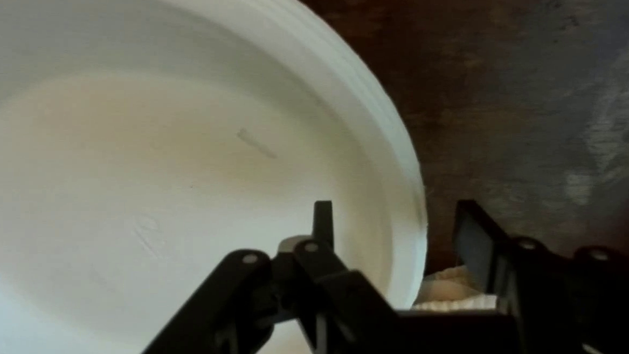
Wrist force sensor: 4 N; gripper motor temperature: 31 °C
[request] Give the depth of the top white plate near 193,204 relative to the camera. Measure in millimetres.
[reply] 194
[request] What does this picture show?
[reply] A close view of a large, round white dish on a dark, worn surface, with black gripper parts along the bottom edge.
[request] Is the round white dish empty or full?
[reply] It looks empty.
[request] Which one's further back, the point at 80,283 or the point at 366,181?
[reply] point at 80,283
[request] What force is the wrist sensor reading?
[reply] The wrist force sensor reads 4 N.
